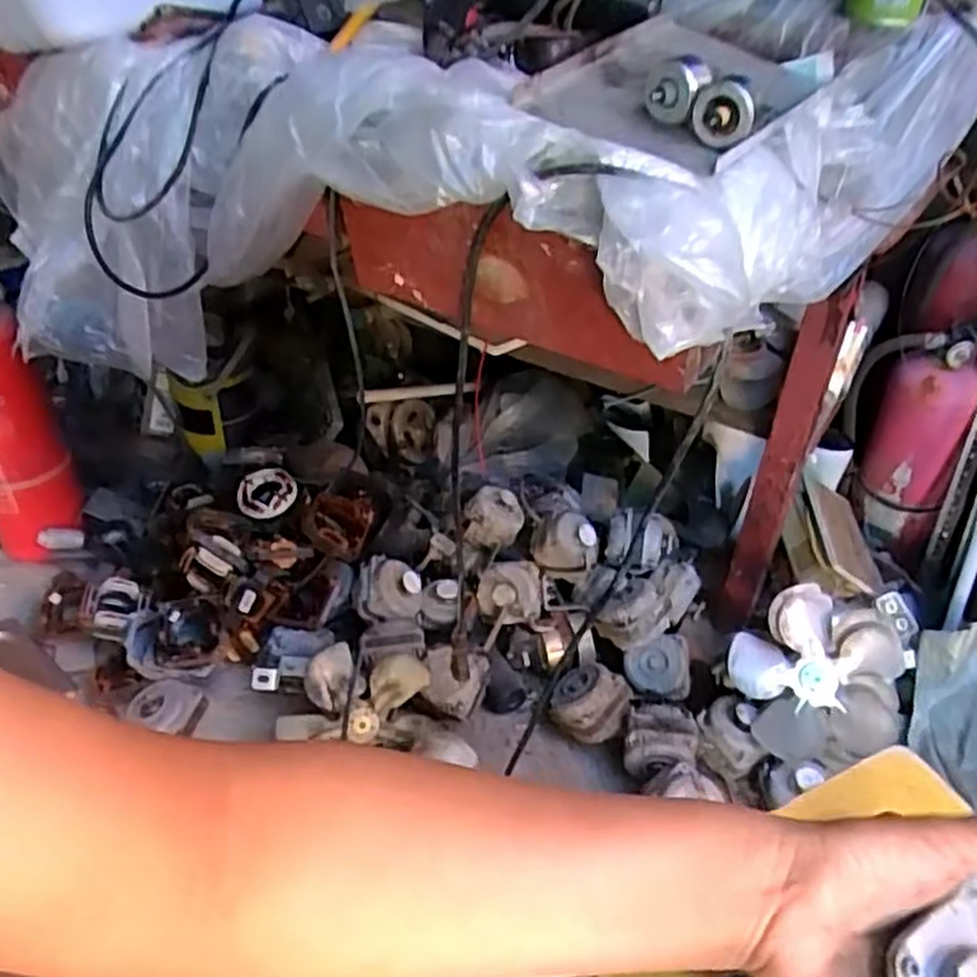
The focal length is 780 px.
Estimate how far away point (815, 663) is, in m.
0.888
